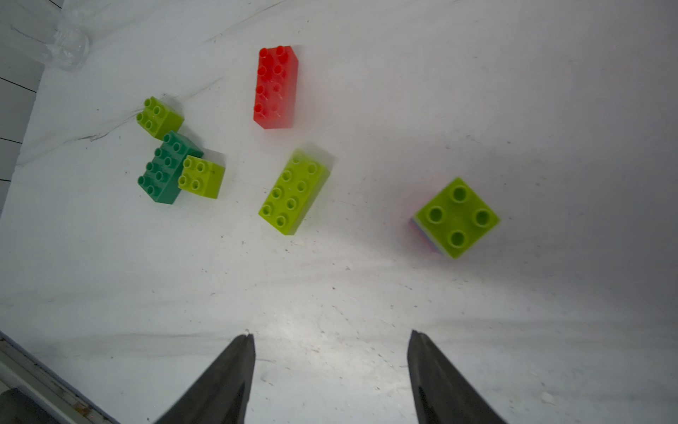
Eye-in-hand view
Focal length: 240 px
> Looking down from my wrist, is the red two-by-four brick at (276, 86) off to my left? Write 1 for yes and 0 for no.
1
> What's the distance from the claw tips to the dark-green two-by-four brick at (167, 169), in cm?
23.5 centimetres
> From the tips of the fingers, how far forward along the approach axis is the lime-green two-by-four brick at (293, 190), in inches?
4.9 inches
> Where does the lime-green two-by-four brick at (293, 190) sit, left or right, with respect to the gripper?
Left
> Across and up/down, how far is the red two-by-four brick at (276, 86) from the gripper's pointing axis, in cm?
Left by 5.0 centimetres, up by 8.6 centimetres
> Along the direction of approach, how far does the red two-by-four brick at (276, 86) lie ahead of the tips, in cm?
17.4 centimetres
